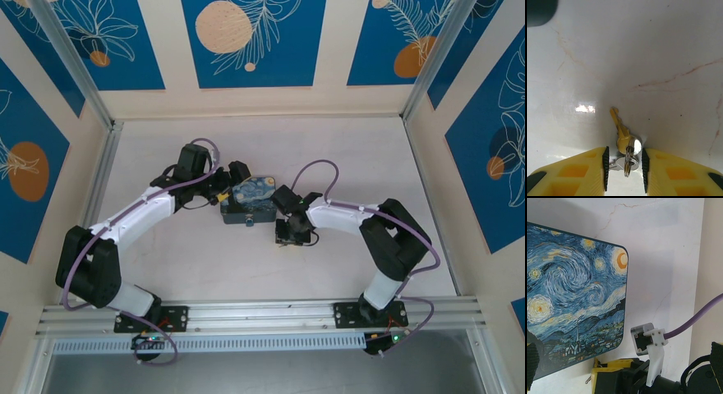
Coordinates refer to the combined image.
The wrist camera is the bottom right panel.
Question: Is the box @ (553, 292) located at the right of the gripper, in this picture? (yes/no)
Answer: No

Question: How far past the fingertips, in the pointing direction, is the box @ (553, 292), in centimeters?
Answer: 6.5 cm

